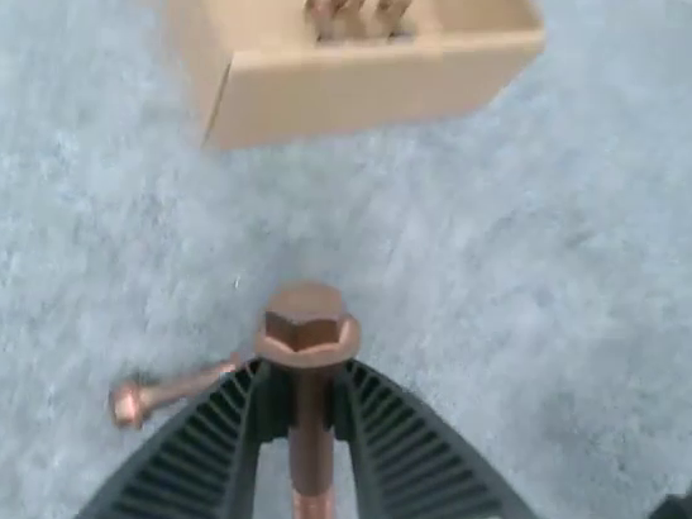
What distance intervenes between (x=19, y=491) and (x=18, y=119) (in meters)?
0.16

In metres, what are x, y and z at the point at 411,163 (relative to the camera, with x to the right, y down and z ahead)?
(0.039, -0.057, 0.340)

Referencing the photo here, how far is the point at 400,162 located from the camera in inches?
13.27

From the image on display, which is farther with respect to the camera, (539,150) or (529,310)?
(539,150)

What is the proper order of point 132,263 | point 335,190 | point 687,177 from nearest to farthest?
point 132,263 → point 335,190 → point 687,177

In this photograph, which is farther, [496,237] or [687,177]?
[687,177]

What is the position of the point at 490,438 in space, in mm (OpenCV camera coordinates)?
(75, 93, 297)

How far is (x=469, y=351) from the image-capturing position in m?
0.31

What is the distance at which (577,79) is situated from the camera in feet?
1.41

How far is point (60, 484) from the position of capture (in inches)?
8.51

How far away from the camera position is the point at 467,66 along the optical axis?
302 mm

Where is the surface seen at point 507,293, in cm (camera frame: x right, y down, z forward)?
(9.5, 2.0, 33.5)

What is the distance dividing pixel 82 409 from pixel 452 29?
314 millimetres

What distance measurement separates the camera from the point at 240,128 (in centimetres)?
27.8

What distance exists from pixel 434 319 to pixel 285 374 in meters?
0.20

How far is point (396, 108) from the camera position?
31.9 centimetres

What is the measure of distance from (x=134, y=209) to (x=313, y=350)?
0.18m

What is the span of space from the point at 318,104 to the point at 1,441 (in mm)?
198

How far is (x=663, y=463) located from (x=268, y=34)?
339 mm

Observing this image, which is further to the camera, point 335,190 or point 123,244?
point 335,190

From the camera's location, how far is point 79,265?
24.7 cm

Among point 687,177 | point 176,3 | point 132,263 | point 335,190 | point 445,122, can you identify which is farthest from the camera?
point 687,177

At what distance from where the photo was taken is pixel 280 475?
0.25 metres
